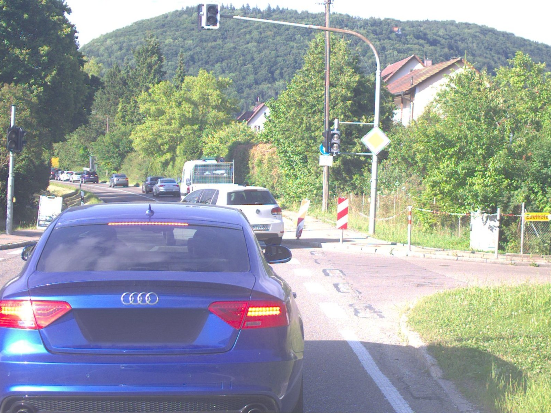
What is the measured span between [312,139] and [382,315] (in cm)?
4119

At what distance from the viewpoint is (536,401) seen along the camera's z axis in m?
7.91

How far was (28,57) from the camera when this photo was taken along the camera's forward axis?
230ft

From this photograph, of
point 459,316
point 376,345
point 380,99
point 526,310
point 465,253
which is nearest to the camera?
point 376,345

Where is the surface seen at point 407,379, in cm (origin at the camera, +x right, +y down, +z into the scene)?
(106, 138, 949)

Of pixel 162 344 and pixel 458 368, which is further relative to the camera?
pixel 458 368

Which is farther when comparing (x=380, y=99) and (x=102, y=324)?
(x=380, y=99)

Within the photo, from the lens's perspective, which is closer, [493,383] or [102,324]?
[102,324]

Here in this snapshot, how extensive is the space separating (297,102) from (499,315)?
43.7 metres

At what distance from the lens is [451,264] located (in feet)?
81.7

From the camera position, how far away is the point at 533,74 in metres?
30.1

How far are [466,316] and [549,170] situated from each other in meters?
17.5

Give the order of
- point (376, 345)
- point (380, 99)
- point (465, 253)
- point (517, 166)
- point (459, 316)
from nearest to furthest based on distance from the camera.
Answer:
point (376, 345) → point (459, 316) → point (465, 253) → point (517, 166) → point (380, 99)

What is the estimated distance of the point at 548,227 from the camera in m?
29.4

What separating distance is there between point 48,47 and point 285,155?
15.9m

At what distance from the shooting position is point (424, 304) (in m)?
14.5

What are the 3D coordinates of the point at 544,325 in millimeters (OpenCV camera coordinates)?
(2739, 1200, 12026)

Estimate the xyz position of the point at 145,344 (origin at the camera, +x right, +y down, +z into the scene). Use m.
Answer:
(-0.67, 0.70, 6.05)

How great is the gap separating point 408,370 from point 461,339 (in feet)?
3.44

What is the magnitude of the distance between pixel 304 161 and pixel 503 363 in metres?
50.3

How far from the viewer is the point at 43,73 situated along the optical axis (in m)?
71.8

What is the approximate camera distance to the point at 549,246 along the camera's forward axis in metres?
28.7

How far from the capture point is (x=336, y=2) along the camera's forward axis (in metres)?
52.6
